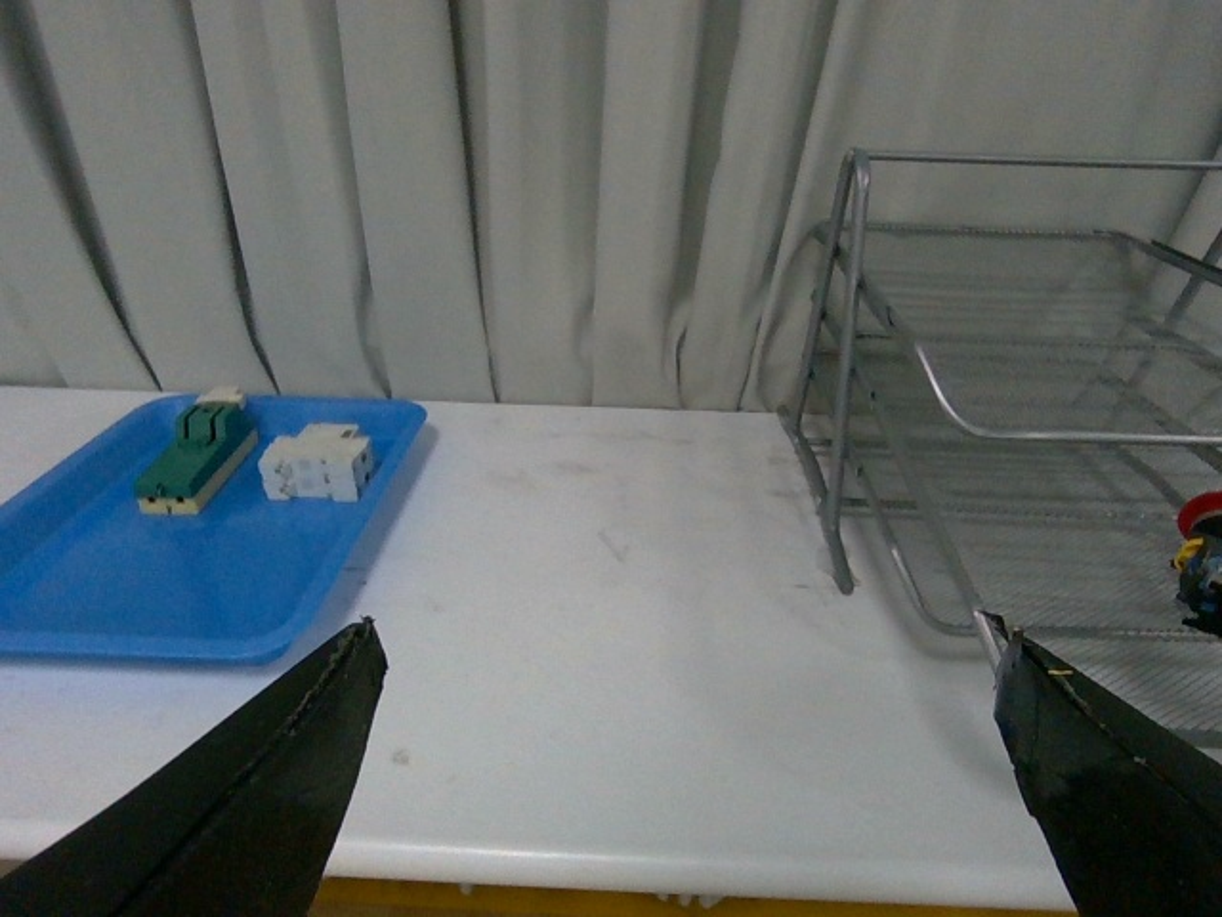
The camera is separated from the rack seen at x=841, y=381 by 541mm.
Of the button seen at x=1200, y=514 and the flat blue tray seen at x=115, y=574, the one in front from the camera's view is the button.
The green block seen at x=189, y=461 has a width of 53mm.
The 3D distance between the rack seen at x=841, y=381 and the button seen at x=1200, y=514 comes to 223mm.
